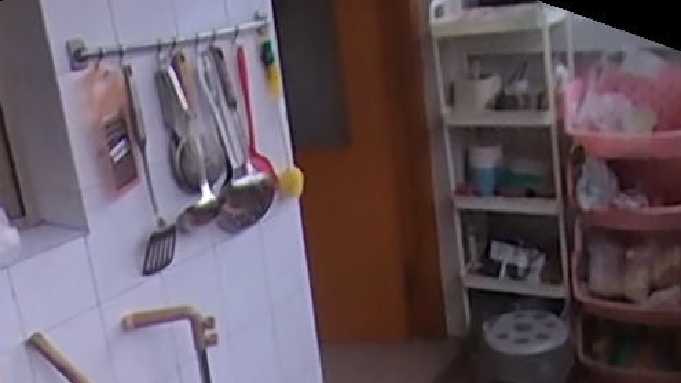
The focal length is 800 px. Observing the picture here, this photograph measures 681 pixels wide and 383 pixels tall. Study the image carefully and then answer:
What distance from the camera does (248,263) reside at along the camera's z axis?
5.351 feet

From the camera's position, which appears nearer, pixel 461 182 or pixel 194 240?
pixel 194 240

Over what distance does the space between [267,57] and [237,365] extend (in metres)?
0.630

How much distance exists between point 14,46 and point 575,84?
45.05 inches

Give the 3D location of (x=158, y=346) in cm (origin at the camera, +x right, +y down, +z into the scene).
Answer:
(-33.3, 28.4, 146.4)

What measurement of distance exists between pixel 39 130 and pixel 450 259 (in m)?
1.383

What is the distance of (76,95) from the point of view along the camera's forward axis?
126.2cm

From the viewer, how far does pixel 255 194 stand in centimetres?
151.3

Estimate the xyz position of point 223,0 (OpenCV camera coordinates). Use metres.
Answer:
(-0.220, -0.359, 1.503)

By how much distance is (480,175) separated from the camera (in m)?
2.258

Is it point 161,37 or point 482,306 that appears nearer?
point 161,37

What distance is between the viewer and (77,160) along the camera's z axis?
127.6 cm

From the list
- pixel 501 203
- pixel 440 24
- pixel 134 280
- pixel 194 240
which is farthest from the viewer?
pixel 501 203

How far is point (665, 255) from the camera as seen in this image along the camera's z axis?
6.910ft

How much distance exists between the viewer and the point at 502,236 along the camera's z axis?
7.670ft

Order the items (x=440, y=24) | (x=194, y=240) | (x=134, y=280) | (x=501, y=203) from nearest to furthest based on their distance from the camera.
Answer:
(x=134, y=280)
(x=194, y=240)
(x=440, y=24)
(x=501, y=203)

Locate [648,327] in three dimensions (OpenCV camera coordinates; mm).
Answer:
(856, 376, 2200)

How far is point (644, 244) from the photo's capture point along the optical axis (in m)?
2.191

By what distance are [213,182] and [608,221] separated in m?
1.089

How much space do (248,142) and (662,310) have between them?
1.251 m

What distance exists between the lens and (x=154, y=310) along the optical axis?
1.368m

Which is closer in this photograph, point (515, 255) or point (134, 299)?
point (134, 299)

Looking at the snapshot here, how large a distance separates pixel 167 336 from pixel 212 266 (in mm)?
201
